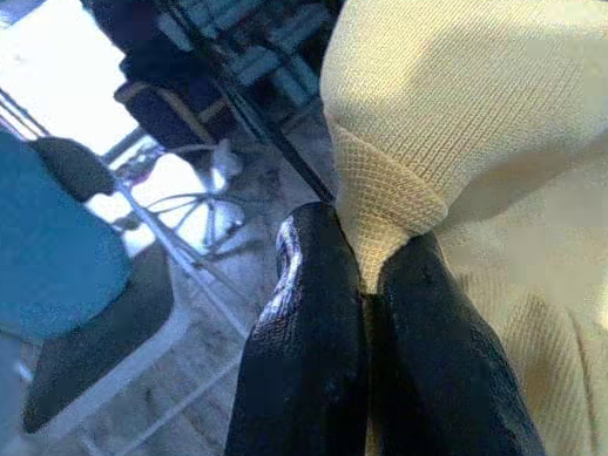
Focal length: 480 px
The point at (377, 192) has a depth from the camera of 7.5 centimetres.
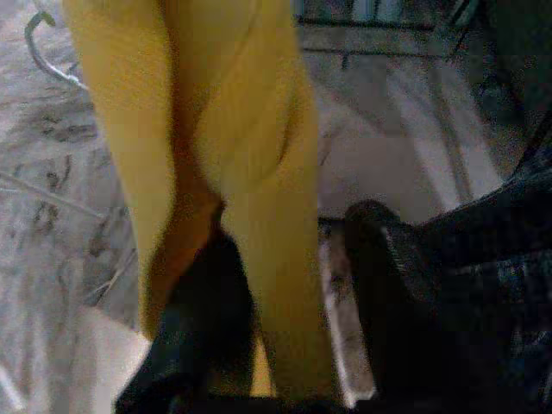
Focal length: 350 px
The point at (73, 308) has a depth from the camera of 75.9 centimetres.
